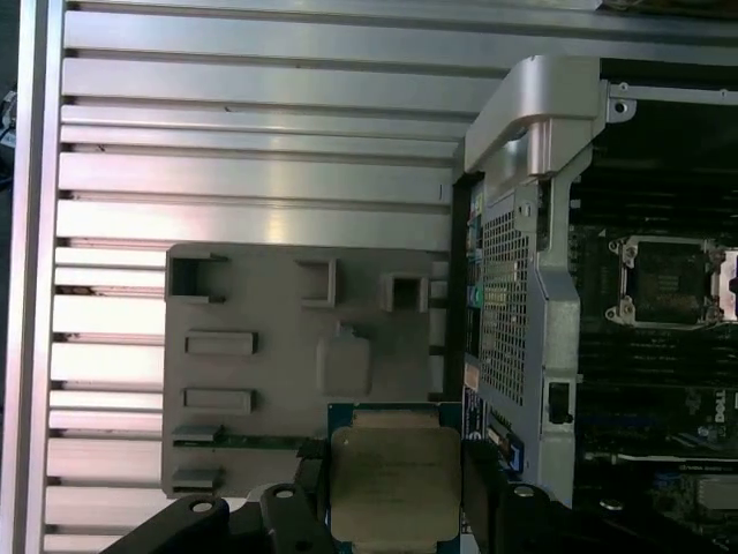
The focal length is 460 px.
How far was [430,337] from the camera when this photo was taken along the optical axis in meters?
0.38

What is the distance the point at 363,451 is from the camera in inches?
5.68

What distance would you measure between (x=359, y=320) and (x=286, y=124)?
17.5 cm

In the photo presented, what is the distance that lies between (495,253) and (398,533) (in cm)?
20.1

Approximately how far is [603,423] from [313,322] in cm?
24.5

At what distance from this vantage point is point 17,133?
0.37 m

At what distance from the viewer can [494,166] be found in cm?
30.3

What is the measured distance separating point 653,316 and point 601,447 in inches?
4.98

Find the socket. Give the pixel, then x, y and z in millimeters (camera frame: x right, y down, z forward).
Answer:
(663, 277), at (242, -4, 371)

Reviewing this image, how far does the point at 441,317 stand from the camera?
1.258 ft

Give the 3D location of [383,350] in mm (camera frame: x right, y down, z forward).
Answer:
(12, 56, 378)

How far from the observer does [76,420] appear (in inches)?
14.74

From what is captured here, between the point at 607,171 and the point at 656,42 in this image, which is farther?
the point at 656,42

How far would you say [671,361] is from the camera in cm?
37.2

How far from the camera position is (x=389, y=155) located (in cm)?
38.4

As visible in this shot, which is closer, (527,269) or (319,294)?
(527,269)

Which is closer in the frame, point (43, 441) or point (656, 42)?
point (43, 441)

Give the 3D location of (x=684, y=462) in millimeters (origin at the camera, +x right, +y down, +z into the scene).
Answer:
(210, 120, 301)
